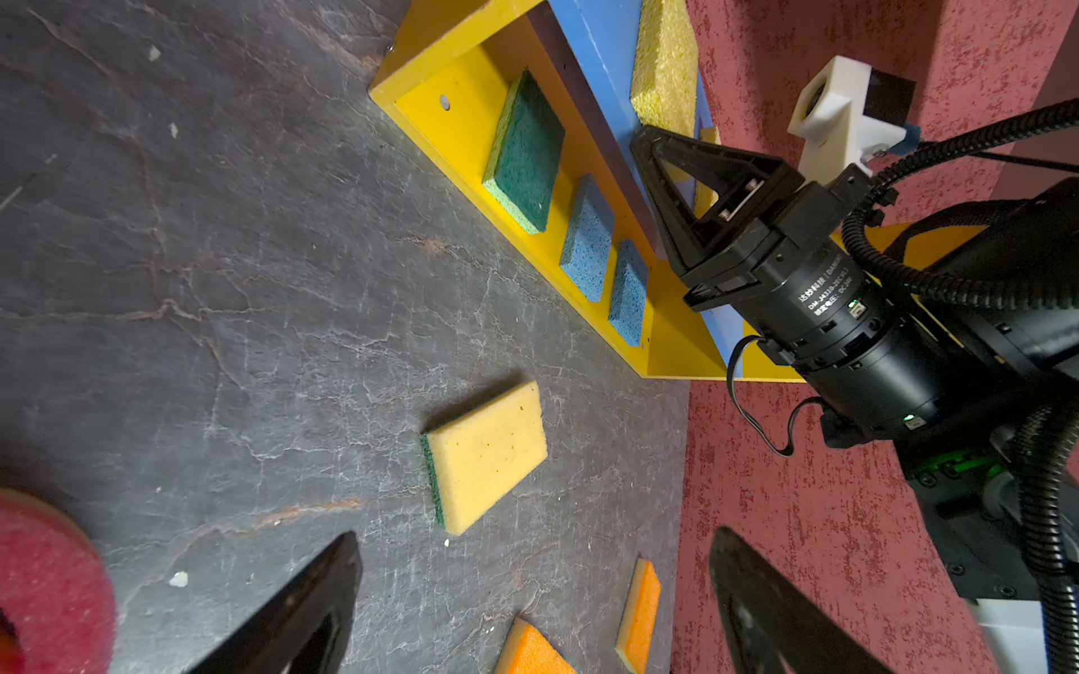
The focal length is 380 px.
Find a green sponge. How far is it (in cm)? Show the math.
Position in the image: (525, 151)
Opposite edges: (512, 217), (538, 86)
Size in pixels = sqrt((538 - 512)^2 + (217 - 86)^2) = 134 px
True size: about 12.0 cm
Distance from the camera = focal length * true size / size in pixels = 380 * 12.0 / 134 = 34.0 cm
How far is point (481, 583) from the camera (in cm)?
30.9
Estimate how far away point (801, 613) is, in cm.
6.7
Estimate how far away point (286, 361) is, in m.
0.20
